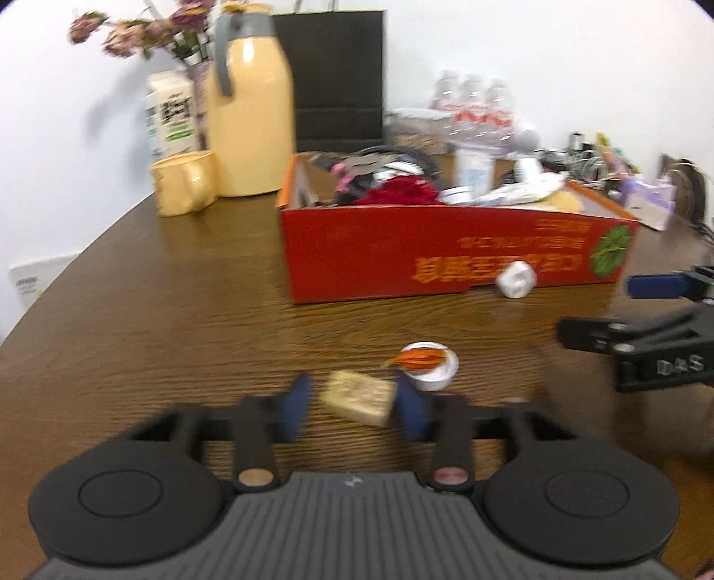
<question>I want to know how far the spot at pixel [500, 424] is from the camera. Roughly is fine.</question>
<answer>88 millimetres.</answer>
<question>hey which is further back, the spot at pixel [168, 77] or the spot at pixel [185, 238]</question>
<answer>The spot at pixel [168, 77].</answer>
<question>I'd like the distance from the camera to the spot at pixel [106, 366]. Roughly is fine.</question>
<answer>173 millimetres.</answer>
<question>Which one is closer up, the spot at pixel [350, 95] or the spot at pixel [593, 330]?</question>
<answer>The spot at pixel [593, 330].</answer>
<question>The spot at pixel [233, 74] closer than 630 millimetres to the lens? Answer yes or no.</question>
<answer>Yes.</answer>
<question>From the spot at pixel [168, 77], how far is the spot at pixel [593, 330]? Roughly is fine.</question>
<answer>657 millimetres.</answer>
